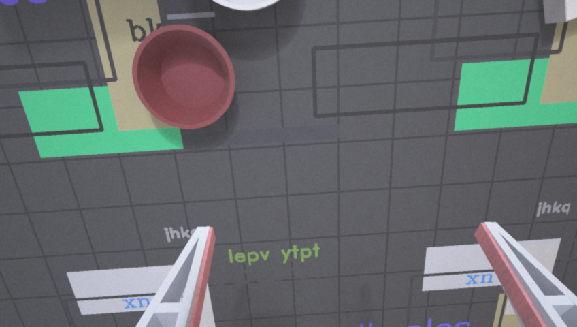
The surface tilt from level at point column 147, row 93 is 74°.
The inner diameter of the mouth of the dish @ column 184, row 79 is 0.057 m.
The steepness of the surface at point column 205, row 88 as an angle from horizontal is 0°.
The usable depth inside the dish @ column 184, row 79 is 0.022 m.
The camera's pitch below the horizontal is 70°.
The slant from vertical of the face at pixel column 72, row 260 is 90°.
